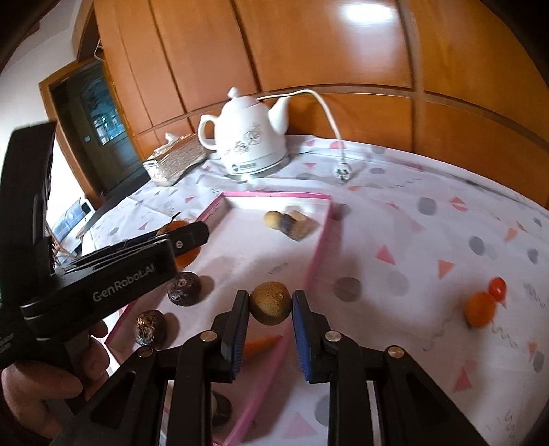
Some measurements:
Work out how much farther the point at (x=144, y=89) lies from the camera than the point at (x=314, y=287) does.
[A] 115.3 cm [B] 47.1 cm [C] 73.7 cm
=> B
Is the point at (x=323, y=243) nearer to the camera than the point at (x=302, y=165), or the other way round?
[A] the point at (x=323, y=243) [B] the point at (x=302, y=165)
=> A
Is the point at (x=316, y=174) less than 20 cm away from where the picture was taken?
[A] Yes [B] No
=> B
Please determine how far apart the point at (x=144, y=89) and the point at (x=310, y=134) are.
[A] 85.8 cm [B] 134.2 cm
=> A
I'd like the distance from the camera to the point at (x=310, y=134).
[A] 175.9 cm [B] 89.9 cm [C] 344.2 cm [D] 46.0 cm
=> D
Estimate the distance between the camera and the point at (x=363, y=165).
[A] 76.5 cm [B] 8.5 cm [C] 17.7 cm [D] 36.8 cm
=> D
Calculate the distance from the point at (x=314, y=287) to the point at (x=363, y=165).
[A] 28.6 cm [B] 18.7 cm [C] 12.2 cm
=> A
